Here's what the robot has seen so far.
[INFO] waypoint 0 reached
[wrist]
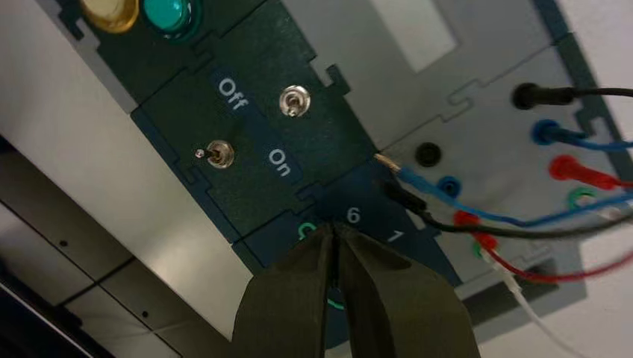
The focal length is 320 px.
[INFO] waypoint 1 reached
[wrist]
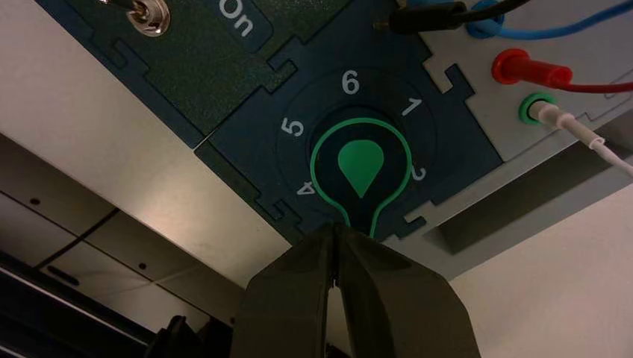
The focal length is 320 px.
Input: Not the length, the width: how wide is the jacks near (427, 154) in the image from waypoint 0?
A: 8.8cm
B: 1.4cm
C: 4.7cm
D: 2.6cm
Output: B
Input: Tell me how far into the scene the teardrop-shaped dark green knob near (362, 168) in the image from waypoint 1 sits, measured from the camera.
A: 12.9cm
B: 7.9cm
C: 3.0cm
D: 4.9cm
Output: A
